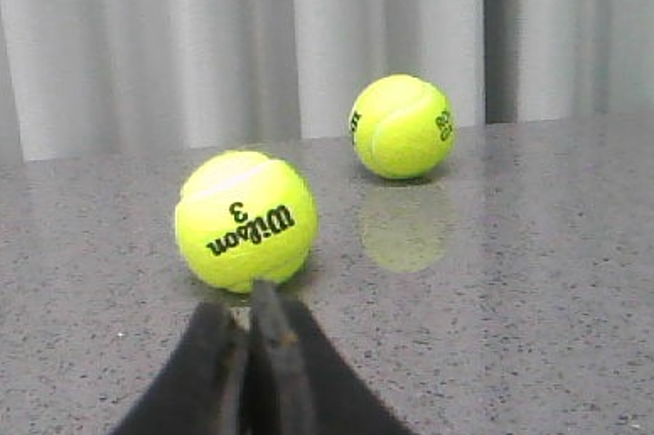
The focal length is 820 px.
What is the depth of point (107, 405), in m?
0.316
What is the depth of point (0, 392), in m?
0.332
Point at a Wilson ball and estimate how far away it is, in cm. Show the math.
Position in the image: (245, 223)
Endpoints: (223, 288), (268, 155)
Apparent span = sqrt((268 - 223)^2 + (288 - 155)^2) = 140 px
Actual span: about 6.6 cm
Depth = focal length * actual span / apparent span = 820 * 6.6 / 140 = 38.7 cm
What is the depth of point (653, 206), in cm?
46.3
